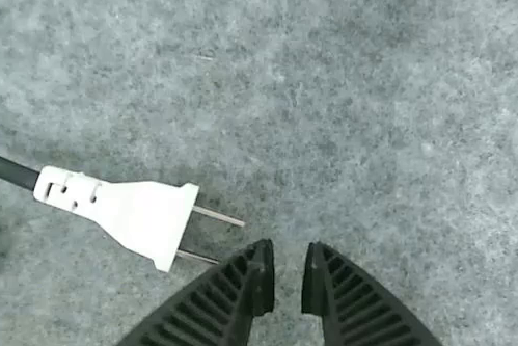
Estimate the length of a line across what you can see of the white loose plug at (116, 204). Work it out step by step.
True size ≈ 3.8 cm
Edges: (40, 175), (183, 230)
Apparent size = √((183 − 40)² + (230 − 175)²) = 153 px
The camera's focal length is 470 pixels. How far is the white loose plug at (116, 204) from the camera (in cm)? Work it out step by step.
Depth = focal length × true size / apparent size = 470 × 3.8 / 153 = 11.7 cm
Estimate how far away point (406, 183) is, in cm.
14.3
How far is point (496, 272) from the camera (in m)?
0.144
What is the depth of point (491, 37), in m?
0.149
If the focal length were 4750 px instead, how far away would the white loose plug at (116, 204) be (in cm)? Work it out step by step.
Depth = focal length × true size / apparent size = 4750 × 3.8 / 153 = 118.0 cm
